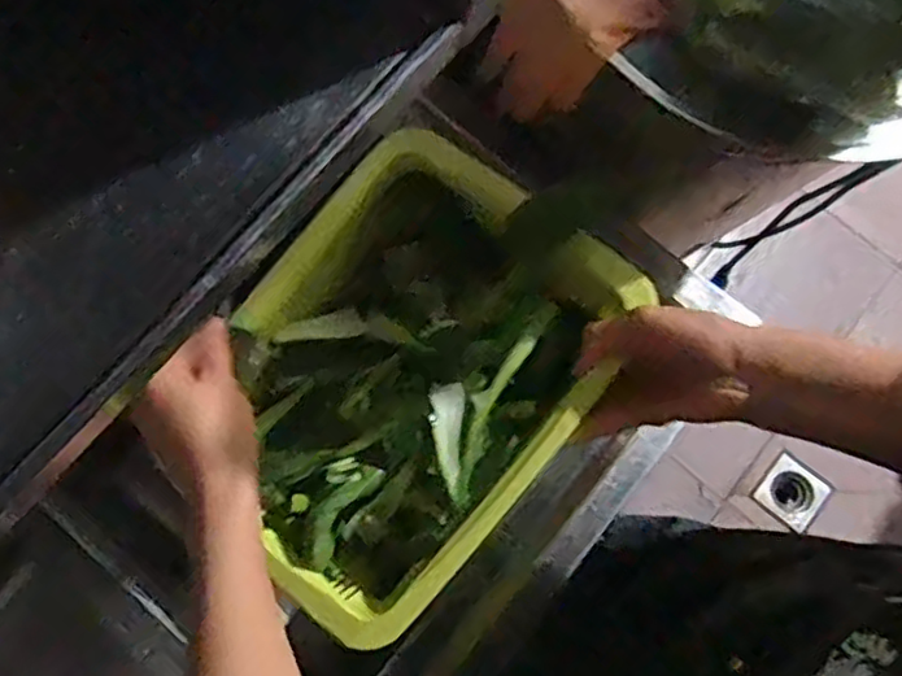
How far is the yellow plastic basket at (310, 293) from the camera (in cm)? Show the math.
Edges: (596, 239), (293, 604)
Real size ≈ 34.3 cm
Size in the image = sqrt((596 - 293)^2 + (604 - 239)^2) = 474 px
Focal length ≈ 760 px
Depth = focal length * real size / size in the image = 760 * 34.3 / 474 = 55.0 cm
